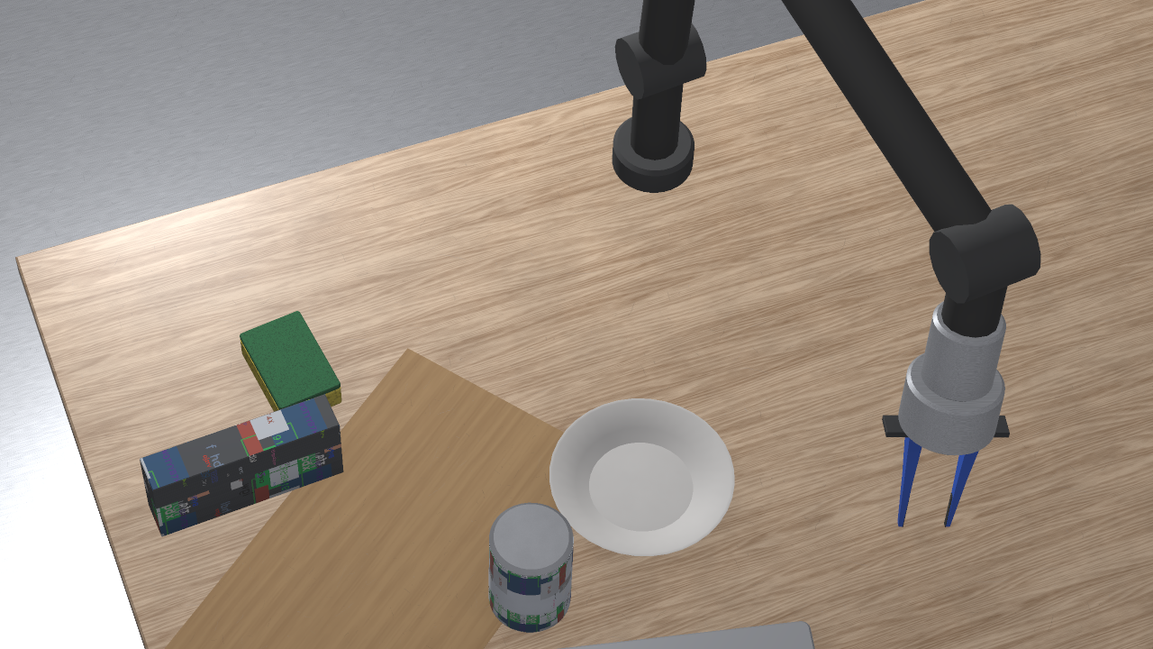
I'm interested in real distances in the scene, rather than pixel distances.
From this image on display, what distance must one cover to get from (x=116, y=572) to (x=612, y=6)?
1184mm

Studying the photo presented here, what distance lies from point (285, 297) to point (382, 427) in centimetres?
17.9

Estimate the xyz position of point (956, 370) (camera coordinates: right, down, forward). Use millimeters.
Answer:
(315, 38, 2253)

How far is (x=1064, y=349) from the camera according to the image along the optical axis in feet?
8.639

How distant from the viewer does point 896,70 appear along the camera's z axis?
7.361 ft

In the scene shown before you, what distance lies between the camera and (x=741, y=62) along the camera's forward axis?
283.2 cm

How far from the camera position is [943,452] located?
2.298m

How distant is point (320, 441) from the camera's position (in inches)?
97.29

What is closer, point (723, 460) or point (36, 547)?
point (723, 460)

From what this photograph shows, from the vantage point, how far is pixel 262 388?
2573mm

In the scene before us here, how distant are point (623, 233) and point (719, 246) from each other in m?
0.096

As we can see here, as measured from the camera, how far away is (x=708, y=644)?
2.423 meters

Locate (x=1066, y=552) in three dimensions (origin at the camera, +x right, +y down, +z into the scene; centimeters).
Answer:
(45.1, 20.9, 250.2)

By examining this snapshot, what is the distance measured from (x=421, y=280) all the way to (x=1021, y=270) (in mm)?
692

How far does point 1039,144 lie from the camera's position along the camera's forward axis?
277.9 centimetres

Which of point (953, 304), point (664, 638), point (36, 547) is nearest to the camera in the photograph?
point (953, 304)

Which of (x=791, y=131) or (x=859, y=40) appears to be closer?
(x=859, y=40)

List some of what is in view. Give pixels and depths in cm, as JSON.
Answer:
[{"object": "can", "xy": [531, 567], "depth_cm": 235.1}, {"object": "plate", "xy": [641, 477], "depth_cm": 253.2}]
